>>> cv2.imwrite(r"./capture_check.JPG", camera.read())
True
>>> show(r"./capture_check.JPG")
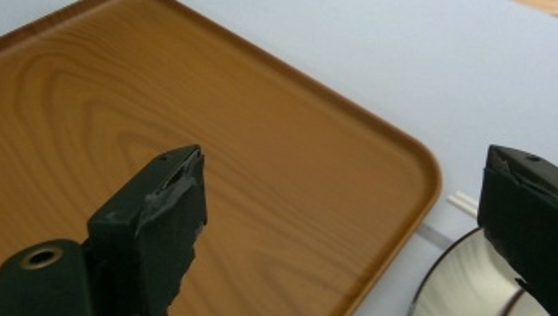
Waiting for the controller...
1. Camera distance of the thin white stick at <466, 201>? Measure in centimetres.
roughly 23 centimetres
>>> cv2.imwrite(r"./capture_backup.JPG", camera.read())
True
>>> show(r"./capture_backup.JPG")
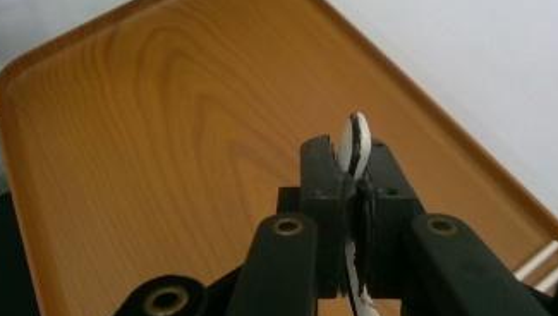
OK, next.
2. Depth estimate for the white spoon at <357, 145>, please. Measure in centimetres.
roughly 9 centimetres
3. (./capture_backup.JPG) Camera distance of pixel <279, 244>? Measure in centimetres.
roughly 7 centimetres
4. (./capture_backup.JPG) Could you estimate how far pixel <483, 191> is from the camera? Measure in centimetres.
roughly 22 centimetres
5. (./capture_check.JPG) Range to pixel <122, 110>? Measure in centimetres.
roughly 30 centimetres
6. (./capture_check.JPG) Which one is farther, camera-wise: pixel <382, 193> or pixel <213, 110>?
pixel <213, 110>
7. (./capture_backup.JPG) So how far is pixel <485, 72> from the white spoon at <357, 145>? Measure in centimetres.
roughly 22 centimetres
